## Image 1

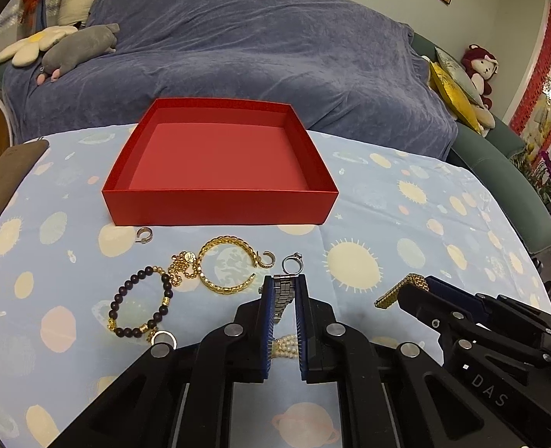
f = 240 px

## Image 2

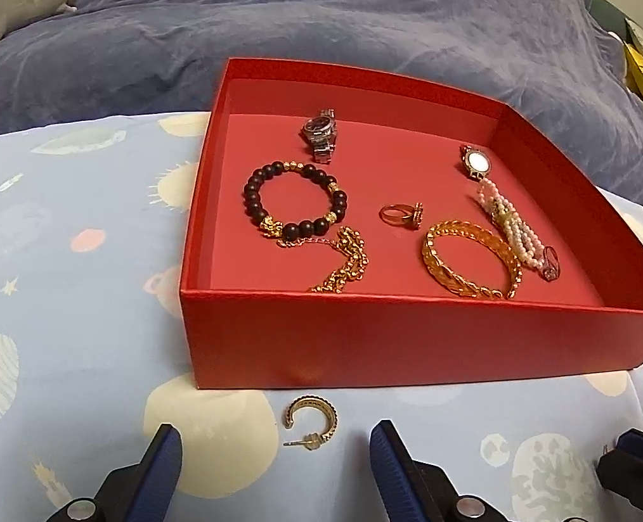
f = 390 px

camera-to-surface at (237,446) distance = 11.3cm
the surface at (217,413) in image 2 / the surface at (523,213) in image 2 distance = 24.5cm
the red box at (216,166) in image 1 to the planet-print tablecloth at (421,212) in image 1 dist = 32.4cm
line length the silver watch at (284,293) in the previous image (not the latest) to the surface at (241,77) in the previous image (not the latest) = 78.9cm
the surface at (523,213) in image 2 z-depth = 25.9cm
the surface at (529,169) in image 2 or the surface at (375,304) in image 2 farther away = The surface at (529,169) in image 2
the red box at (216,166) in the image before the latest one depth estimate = 31.1cm
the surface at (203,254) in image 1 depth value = 21.9cm
